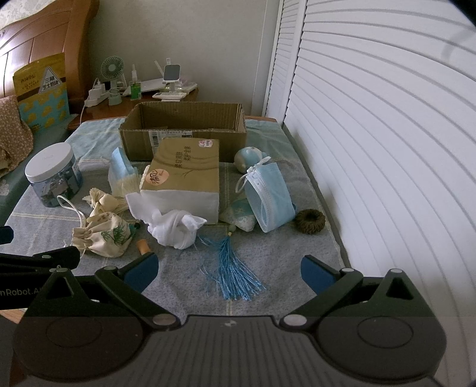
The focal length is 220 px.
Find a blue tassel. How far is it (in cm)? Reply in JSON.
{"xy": [237, 281], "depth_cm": 23.4}
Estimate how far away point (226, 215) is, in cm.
29.1
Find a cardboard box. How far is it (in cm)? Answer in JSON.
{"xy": [151, 121], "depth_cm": 44.7}
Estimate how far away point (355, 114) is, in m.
0.263
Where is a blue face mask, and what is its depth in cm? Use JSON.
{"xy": [267, 191], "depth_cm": 26.8}
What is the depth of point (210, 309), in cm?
20.9
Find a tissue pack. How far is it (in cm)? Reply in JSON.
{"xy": [182, 174], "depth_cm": 26.7}
